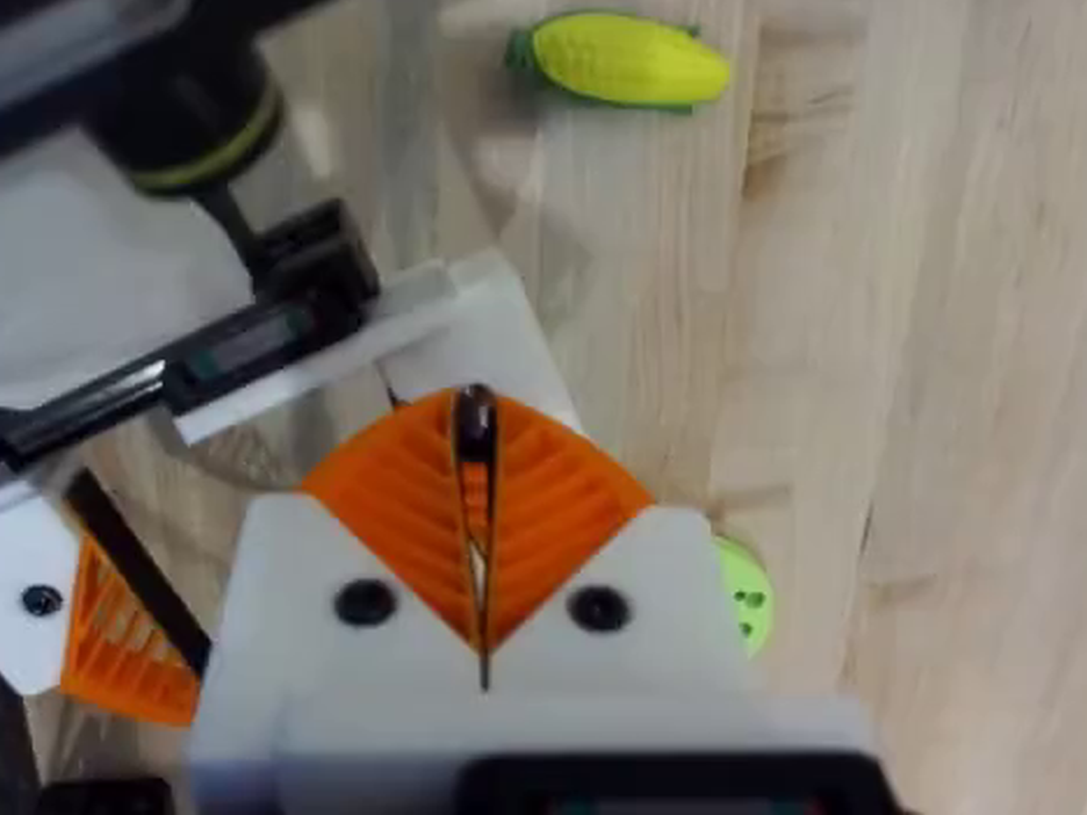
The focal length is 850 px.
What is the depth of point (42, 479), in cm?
21.3
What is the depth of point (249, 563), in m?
0.145
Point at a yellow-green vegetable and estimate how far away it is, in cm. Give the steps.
Location: (618, 59)
Endpoints: (512, 38), (726, 80)
Apparent size = √((726 - 512)² + (80 - 38)²) = 218 px
Actual size ≈ 8.7 cm
Distance = focal length × actual size / apparent size = 850 × 8.7 / 218 = 33.9 cm
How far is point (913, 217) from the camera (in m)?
0.387
